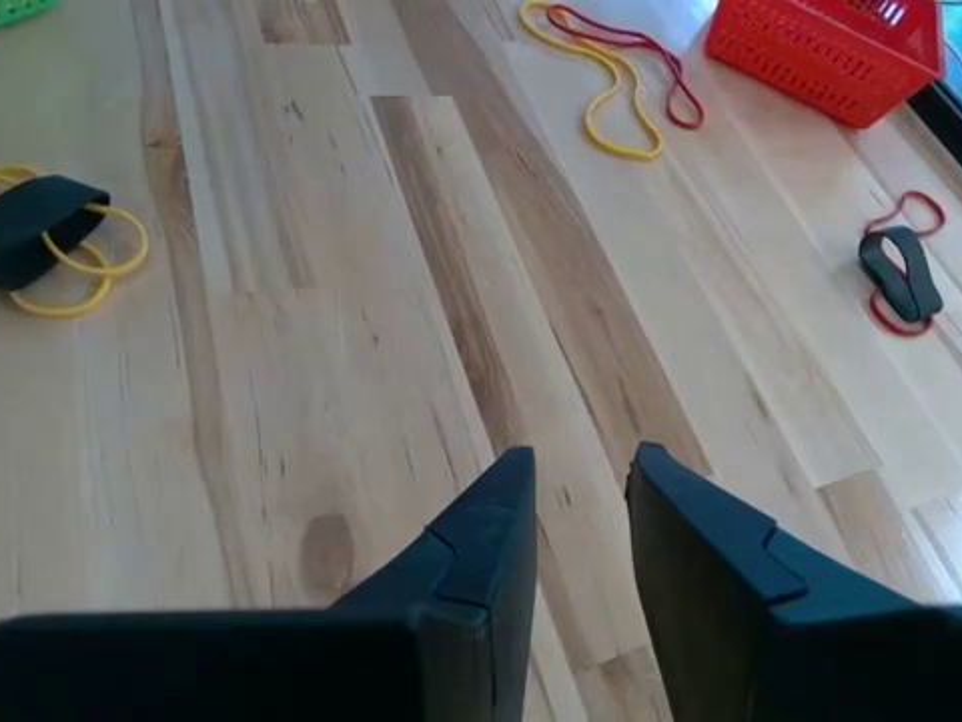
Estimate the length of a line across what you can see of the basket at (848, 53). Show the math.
Real span ≈ 13.0 cm
Edge pixels: (730, 64), (942, 64)
Span in the image = 942 − 730 = 212 px
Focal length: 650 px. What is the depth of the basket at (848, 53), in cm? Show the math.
Distance = focal length × real span ÷ span in the image = 650 × 13.0 ÷ 212 = 39.9 cm
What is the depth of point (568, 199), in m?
0.326
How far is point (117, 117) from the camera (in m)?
0.274
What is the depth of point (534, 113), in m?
0.355
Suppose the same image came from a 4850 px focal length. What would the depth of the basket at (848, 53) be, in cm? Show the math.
Distance = focal length × real span ÷ span in the image = 4850 × 13.0 ÷ 212 = 297.4 cm
